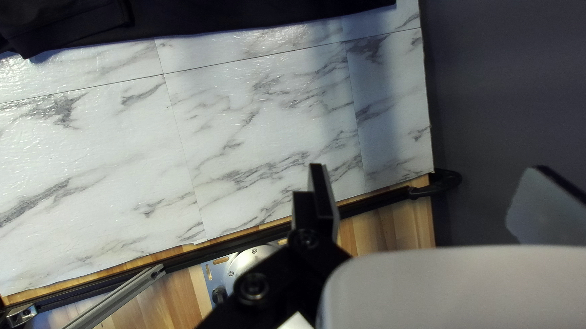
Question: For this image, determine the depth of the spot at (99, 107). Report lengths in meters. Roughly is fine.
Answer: 0.49 m.

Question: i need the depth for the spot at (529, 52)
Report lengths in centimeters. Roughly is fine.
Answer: 52 cm.

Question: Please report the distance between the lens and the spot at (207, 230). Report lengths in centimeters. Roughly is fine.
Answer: 57 cm.

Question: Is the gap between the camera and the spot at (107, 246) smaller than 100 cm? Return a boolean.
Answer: True

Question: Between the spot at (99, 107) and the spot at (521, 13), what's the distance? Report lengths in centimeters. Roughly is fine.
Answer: 63 cm.

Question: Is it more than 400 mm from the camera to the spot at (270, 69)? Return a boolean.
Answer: True

